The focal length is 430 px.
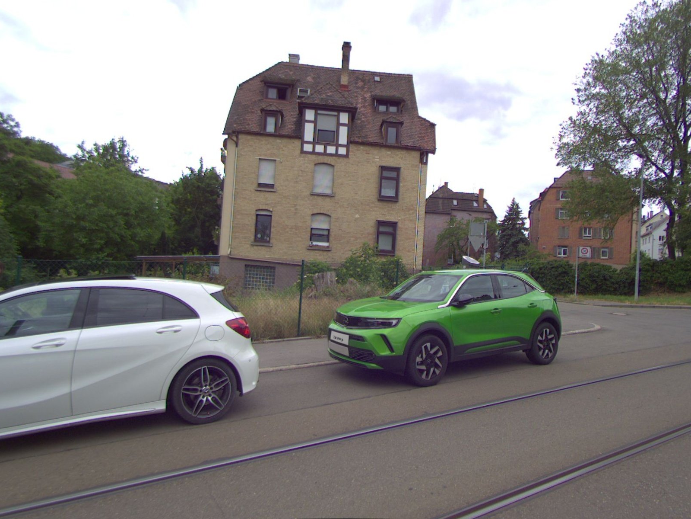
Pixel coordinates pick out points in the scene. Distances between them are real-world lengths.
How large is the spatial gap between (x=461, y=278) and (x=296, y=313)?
4006 mm

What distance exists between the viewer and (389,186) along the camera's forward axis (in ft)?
85.0

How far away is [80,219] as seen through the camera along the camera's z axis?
38631 millimetres

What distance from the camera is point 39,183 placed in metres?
41.3

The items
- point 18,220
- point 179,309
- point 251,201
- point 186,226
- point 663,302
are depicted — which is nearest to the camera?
point 179,309

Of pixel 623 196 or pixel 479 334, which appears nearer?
pixel 479 334

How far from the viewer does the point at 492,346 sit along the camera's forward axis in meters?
6.31

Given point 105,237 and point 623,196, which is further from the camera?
point 105,237

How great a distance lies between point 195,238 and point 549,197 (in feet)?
185

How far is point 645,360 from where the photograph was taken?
7.12 metres

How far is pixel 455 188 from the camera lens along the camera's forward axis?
7646 cm

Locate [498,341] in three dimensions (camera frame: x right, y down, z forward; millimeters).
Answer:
(2312, 1178, 6391)

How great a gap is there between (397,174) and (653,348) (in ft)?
62.6

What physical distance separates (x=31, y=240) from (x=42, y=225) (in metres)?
11.9

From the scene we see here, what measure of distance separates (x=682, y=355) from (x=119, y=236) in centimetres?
5040

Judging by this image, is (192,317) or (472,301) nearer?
(192,317)

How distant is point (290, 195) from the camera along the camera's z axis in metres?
25.5

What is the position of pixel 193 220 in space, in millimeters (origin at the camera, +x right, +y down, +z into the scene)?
(-20927, -5176, 58793)

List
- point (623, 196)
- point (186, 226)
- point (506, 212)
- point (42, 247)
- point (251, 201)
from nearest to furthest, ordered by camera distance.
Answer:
1. point (251, 201)
2. point (623, 196)
3. point (42, 247)
4. point (186, 226)
5. point (506, 212)

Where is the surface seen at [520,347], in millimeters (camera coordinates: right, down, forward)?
(2870, 1378, 6951)

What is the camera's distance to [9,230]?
39.8 m

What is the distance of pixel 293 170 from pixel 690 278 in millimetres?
25194

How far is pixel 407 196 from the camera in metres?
26.0
